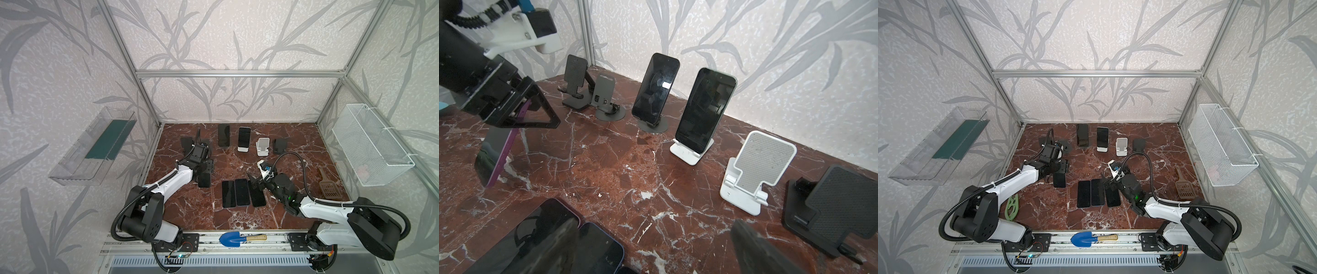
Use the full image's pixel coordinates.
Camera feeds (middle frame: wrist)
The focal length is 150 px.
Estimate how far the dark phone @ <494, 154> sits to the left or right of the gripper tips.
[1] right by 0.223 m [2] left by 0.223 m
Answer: 2
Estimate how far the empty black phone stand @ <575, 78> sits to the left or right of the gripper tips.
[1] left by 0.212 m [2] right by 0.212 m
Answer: 1
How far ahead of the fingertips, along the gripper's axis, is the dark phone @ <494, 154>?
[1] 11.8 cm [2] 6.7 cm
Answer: 1
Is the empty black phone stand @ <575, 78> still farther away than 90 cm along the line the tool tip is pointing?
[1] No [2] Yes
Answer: 1
